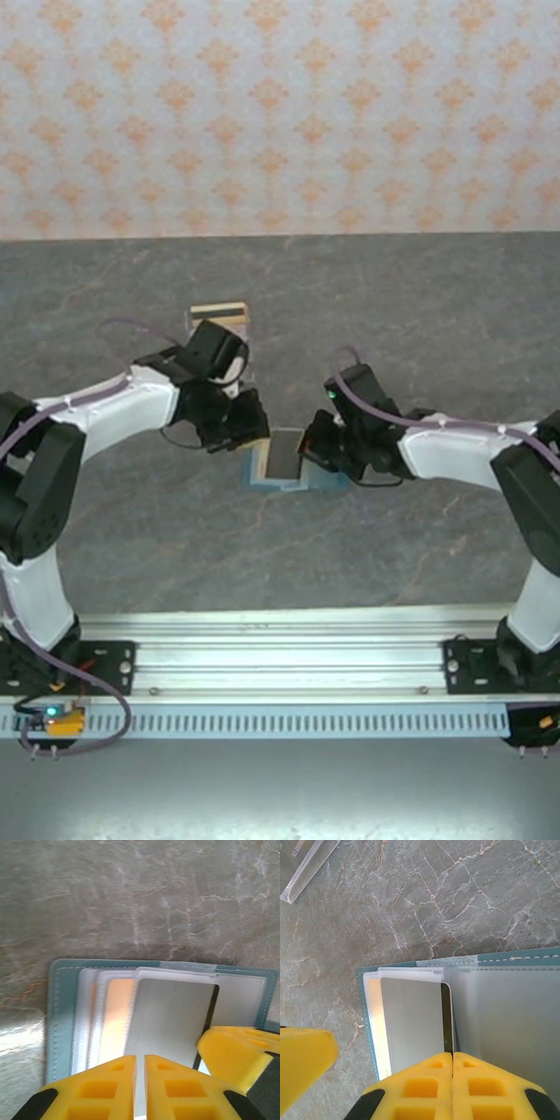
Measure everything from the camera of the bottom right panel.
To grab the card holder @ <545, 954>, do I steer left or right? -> right
